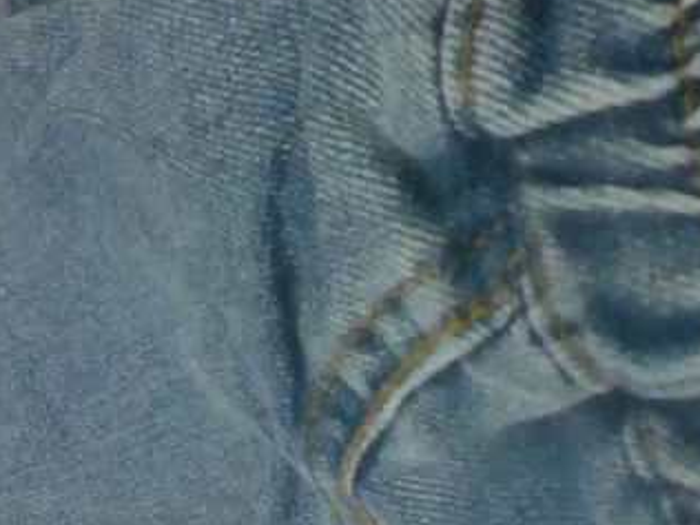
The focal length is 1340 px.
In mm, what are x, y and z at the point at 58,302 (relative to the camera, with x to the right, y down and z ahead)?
(-51, 7, 243)

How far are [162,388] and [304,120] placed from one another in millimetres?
76

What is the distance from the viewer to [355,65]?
157mm

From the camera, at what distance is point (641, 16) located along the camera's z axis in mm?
128

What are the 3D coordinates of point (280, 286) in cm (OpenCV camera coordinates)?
(-0.9, 0.3, 17.6)

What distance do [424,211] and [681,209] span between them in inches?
1.32

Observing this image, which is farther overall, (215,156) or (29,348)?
(29,348)

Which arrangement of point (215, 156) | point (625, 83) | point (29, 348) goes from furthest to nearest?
1. point (29, 348)
2. point (215, 156)
3. point (625, 83)

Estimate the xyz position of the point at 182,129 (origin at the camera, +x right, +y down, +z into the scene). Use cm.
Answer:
(-2.3, -1.8, 18.6)

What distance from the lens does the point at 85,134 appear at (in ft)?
0.697

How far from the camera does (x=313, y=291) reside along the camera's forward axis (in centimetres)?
17.0

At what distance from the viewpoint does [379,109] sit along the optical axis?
0.154 metres

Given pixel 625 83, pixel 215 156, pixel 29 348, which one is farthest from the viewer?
pixel 29 348

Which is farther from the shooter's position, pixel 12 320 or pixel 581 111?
pixel 12 320

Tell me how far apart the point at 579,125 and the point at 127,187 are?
3.62 inches

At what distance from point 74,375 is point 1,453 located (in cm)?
3.3

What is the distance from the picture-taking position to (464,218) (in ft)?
0.491

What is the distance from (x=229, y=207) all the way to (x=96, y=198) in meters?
0.045

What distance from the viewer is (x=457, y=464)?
0.164m

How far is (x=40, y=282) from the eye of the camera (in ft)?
0.804

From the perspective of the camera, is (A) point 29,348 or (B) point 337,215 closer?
(B) point 337,215

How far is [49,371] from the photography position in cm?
25.0

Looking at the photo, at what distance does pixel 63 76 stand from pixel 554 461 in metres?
0.106
